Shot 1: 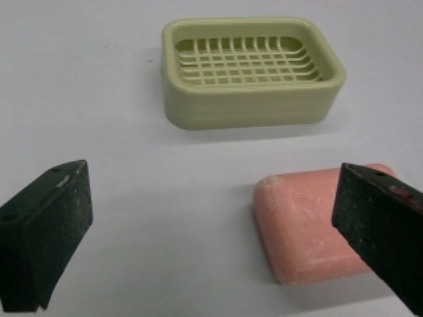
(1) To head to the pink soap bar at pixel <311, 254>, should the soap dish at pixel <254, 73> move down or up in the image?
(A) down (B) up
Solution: (A) down
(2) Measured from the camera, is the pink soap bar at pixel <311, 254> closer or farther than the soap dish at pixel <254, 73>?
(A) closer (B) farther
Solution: (A) closer
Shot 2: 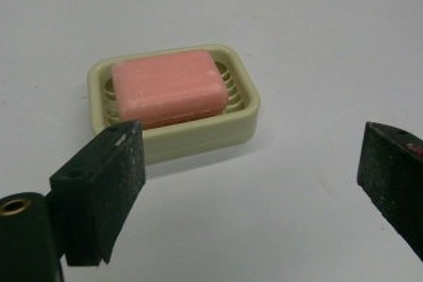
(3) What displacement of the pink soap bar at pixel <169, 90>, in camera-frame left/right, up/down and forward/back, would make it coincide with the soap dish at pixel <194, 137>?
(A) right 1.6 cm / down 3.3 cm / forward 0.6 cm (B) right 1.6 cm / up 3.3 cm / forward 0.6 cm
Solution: (A) right 1.6 cm / down 3.3 cm / forward 0.6 cm
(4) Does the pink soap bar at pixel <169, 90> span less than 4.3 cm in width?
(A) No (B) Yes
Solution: (A) No
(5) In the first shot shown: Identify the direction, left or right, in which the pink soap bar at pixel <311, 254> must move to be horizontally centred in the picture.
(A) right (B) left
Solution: (B) left
